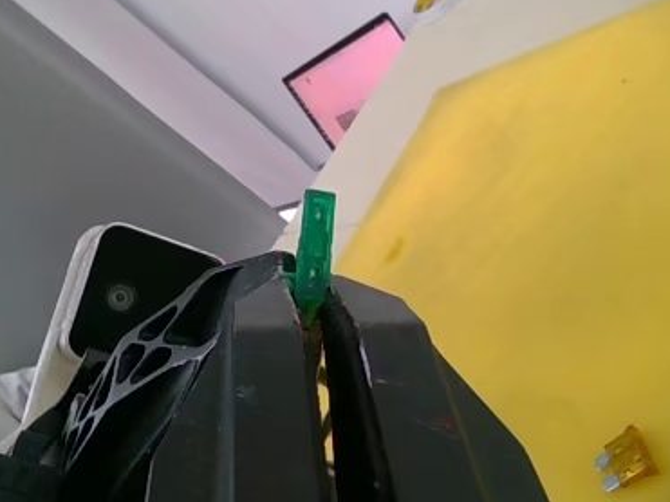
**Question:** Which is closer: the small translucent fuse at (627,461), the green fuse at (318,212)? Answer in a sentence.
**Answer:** Out of the small translucent fuse at (627,461) and the green fuse at (318,212), closest to the camera is the green fuse.

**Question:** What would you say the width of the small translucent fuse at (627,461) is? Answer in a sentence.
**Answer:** Side to side, the width of the small translucent fuse at (627,461) is about 1.7 centimetres.

